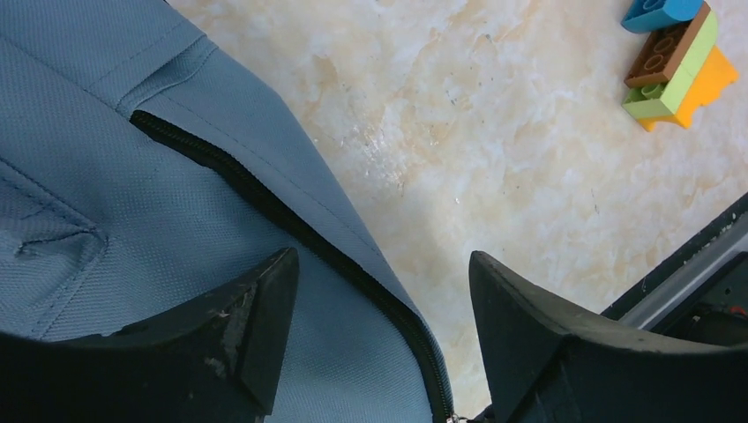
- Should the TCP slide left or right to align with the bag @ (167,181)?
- The bag @ (167,181)? left.
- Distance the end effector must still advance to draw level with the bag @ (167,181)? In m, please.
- I'd say 0.014 m.
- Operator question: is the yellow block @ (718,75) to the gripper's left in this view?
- nope
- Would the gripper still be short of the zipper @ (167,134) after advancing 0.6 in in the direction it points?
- yep
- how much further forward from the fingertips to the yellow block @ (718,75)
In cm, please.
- 18.7 cm more.
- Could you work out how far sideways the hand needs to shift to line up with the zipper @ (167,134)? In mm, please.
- Roughly 77 mm to the left for the zipper @ (167,134).
